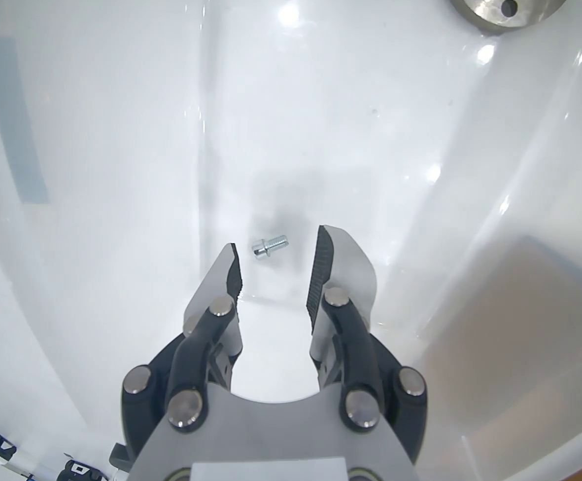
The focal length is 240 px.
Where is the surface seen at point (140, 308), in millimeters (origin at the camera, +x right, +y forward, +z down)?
(-132, 206, 62)

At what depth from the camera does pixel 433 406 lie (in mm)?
143

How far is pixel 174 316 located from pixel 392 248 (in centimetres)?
18.3

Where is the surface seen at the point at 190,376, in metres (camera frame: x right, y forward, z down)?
(-0.027, 0.063, 0.037)

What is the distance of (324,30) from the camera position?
0.10 m

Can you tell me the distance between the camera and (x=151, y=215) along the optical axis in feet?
0.52

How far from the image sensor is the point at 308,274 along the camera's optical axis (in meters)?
0.17

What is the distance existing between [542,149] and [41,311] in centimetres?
41.2

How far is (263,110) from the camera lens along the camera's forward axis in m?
0.12

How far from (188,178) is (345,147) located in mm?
94

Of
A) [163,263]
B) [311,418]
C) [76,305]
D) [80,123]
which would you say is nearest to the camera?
[311,418]

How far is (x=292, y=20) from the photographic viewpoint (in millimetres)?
99

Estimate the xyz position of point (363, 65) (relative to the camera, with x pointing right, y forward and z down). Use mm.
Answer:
(33, 104, -78)

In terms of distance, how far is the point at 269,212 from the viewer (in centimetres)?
14.7

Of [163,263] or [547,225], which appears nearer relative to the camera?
[547,225]

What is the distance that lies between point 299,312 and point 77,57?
209 mm

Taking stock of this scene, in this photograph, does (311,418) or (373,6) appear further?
(373,6)

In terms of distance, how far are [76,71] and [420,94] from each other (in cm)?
18.1

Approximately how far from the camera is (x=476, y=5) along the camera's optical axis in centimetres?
7.9

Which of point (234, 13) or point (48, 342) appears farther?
point (48, 342)

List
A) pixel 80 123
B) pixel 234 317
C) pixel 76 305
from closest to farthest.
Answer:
1. pixel 234 317
2. pixel 80 123
3. pixel 76 305

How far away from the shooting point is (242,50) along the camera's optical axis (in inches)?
4.21
